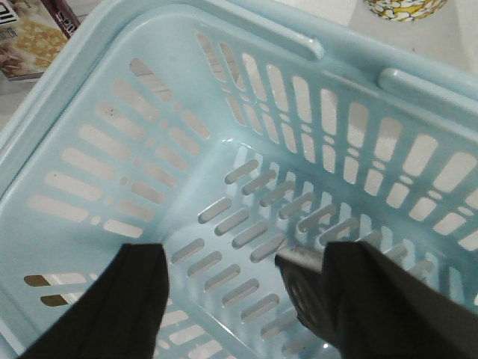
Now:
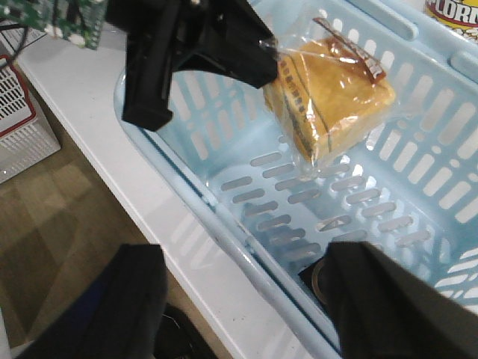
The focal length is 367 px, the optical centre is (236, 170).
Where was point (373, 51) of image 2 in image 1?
[280, 79]
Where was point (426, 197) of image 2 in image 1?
[416, 221]
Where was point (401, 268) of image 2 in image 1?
on the gripper
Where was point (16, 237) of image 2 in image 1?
hidden
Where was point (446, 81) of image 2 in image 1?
[383, 109]
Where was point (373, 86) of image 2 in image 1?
moved
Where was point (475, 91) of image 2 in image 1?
[428, 121]
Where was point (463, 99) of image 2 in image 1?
[415, 129]
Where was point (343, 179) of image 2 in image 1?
[310, 215]
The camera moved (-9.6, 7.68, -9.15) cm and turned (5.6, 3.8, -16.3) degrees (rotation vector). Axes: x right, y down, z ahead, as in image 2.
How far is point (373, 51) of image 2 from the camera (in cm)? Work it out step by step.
In image 1: (280, 79)
Lens distortion: small
Corrected for the turn = (280, 79) rotated by (-5.6, -3.8, 16.3) degrees = (273, 128)
Parallax in x = 273 − 373 = -100 px
Pixels from centre = 273 − 236 = 37 px
Depth = (focal length × move right − pixels from centre × move ahead) ÷ parallax = (367 × (-9.6) − 37 × (-9.15)) ÷ (-100) = (-3523.2 − (-338.55)) ÷ (-100) = -3184.65 ÷ (-100) = 31.8 cm
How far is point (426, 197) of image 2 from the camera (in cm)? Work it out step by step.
In image 1: (416, 221)
Lens distortion: small
Corrected for the turn = (416, 221) rotated by (-5.6, -3.8, 16.3) degrees = (365, 301)
Parallax in y = 301 − 197 = 104 px
Pixels from centre = 301 − 170 = 131 px
Depth = (focal length × move down − pixels from centre × move ahead) ÷ parallax = (367 × 7.68 − 131 × (-9.15)) ÷ 104 = (2818.56 − (-1198.65)) ÷ 104 = 4017.21 ÷ 104 = 38.6 cm
